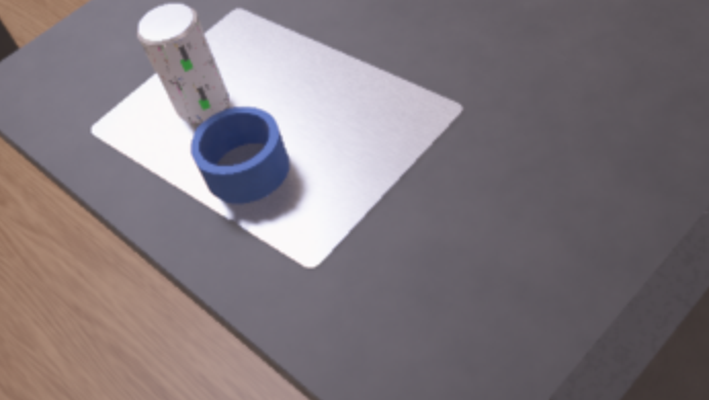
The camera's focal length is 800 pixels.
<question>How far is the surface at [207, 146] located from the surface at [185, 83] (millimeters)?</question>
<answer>77</answer>
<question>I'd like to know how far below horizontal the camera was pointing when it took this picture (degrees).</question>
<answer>49</answer>
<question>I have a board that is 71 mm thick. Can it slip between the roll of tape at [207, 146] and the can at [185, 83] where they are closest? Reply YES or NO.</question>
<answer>NO</answer>
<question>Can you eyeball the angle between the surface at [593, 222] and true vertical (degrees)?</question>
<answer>90</answer>
